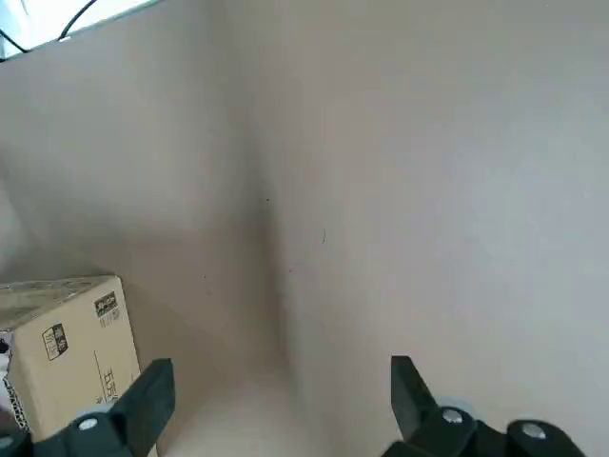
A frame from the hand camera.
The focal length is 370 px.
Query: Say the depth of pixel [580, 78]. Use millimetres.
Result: 471 millimetres.
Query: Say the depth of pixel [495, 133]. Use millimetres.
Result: 493 millimetres.
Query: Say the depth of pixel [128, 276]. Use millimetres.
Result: 578 millimetres.
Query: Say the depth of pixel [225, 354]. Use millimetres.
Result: 586 millimetres.
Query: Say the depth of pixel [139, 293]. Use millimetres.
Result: 582 millimetres.
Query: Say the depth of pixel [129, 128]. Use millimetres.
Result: 537 millimetres.
